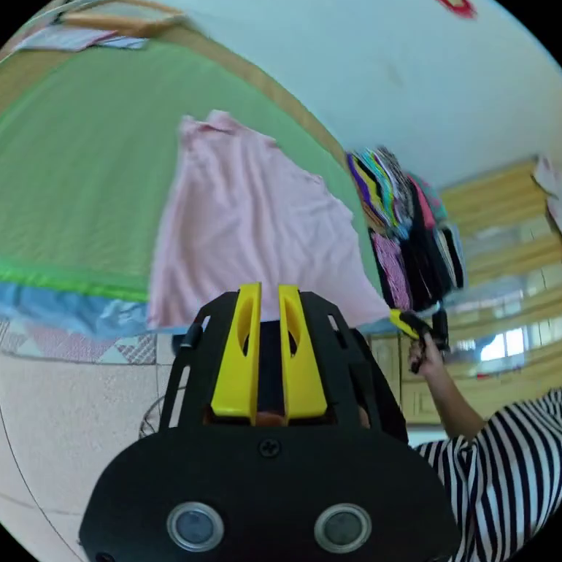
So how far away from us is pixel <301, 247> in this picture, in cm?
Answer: 48.6 centimeters.
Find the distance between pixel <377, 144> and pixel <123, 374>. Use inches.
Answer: 75.7 inches.
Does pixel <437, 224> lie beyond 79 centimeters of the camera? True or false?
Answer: True.
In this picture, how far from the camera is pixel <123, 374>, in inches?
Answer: 26.4 inches.
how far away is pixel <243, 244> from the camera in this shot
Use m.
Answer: 0.365 meters.
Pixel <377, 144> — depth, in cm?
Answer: 111.9 centimeters.
